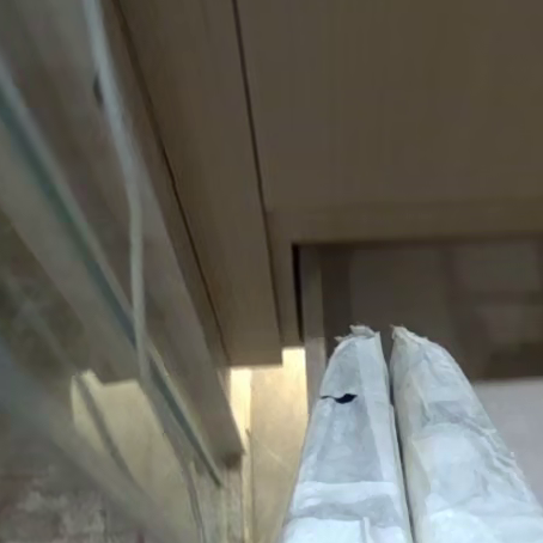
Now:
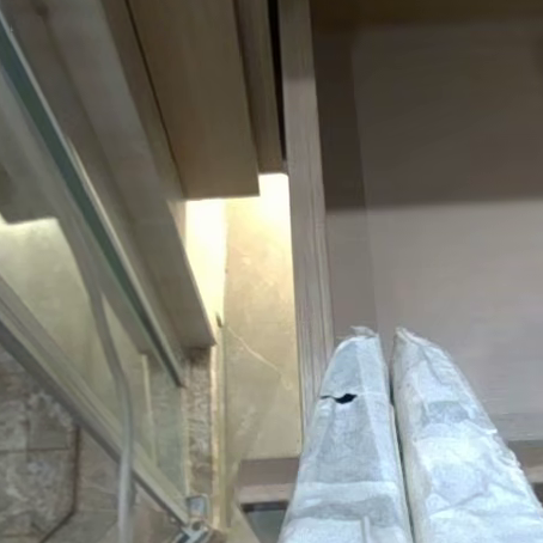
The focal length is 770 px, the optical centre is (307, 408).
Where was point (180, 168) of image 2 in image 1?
[225, 345]
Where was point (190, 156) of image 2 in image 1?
[233, 337]
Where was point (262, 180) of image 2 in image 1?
[285, 353]
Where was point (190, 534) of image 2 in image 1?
out of view
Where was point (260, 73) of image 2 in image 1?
[290, 308]
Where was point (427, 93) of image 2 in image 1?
[404, 302]
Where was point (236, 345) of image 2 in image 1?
[260, 449]
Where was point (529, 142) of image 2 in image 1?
[474, 340]
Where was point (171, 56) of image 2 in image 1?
[233, 302]
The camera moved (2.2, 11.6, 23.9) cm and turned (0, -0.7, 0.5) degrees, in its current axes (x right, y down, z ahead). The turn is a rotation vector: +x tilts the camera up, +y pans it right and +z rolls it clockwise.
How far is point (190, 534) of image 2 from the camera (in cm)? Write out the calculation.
Match in image 1: out of view, so can't triangulate
Depth ≈ 65.4 cm
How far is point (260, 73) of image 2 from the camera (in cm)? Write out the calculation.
Match in image 1: (290, 308)
Lens distortion: small
With the camera's turn undone = (290, 308) rotated by (0, 0.7, -0.5) degrees = (299, 308)
Shift in y = 308 - 73 = 235 px
Pixels from centre = 308 - 408 = -100 px
Depth = (focal length * move down - pixels from centre * move ahead) / shift = (770 * 11.6 - (-100) * 23.9) / 235 = (8932 - (-2390)) / 235 = 11322 / 235 = 48.2 cm
